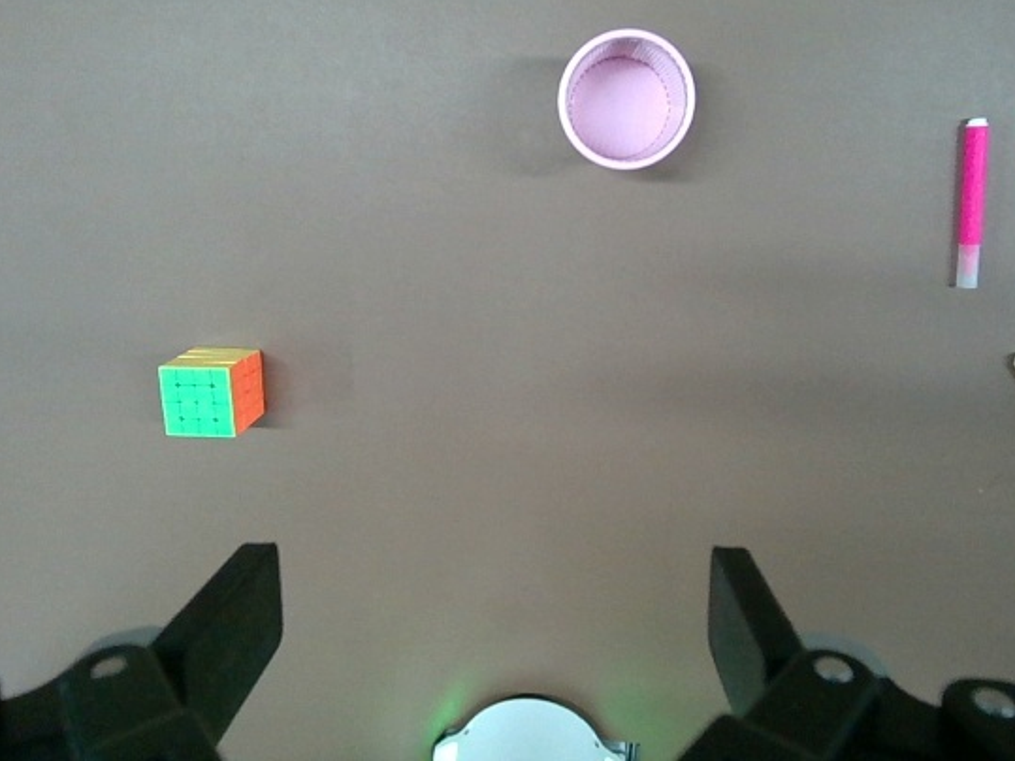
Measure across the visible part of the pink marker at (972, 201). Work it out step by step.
Physical size: about 13.2 cm
Endpoints: (967, 287), (977, 118)
Size in pixels = sqrt((977 - 967)^2 + (287 - 118)^2) = 169 px
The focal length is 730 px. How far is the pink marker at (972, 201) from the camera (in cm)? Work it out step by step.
Depth = focal length * physical size / size in pixels = 730 * 13.2 / 169 = 57.0 cm
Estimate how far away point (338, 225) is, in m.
0.611
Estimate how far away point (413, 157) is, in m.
0.595
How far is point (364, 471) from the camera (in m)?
0.659
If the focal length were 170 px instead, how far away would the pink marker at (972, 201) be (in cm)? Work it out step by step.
Depth = focal length * physical size / size in pixels = 170 * 13.2 / 169 = 13.3 cm
